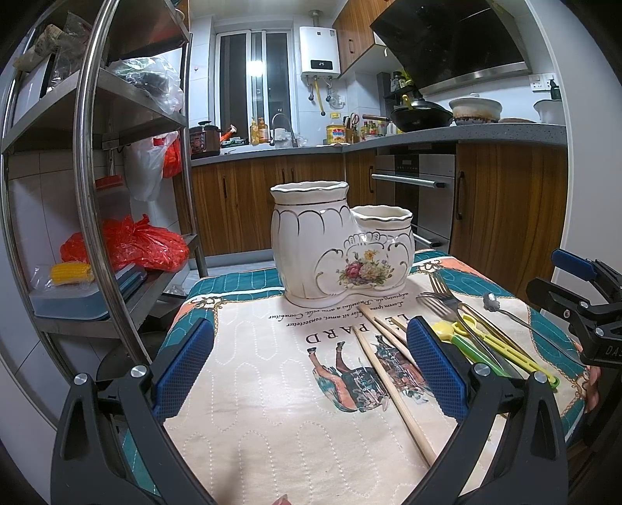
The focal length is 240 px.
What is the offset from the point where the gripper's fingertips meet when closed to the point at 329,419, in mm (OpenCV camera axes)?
(15, 74, 1)

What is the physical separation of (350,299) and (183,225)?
5.095 ft

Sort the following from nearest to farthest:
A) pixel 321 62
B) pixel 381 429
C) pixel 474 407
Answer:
pixel 474 407, pixel 381 429, pixel 321 62

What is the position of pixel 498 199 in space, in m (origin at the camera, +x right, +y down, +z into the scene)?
(0.493, -0.144, 0.461)

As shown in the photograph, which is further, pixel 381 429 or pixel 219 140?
pixel 219 140

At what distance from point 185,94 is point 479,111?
1.074 m

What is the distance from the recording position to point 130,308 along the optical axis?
1.113ft

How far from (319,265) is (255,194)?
55.20 inches

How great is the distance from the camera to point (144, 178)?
762mm

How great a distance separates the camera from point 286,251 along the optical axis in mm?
240

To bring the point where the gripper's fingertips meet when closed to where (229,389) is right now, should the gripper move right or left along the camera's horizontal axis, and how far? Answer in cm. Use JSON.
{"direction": "left", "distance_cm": 6.0}

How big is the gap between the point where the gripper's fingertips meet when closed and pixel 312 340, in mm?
94

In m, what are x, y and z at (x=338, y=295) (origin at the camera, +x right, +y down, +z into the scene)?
(0.034, 0.045, 0.268)

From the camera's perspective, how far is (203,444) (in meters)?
0.107

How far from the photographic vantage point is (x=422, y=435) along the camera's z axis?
10.6 cm

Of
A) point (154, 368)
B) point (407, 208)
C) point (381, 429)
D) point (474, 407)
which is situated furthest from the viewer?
point (407, 208)

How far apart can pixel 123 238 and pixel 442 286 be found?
60.9cm

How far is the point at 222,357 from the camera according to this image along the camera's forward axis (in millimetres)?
190

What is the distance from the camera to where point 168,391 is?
2.43 inches

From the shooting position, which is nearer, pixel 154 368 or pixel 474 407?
pixel 474 407

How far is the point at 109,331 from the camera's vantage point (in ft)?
0.934

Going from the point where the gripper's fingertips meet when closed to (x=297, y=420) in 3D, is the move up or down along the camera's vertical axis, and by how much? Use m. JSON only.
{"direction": "down", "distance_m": 0.075}

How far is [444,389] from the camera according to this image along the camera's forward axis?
0.067 m

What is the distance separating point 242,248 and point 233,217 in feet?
0.771

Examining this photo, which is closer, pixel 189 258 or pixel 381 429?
pixel 381 429

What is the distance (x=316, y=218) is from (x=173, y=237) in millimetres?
531

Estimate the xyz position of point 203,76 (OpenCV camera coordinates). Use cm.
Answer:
(-88.0, -152.0, 145.9)
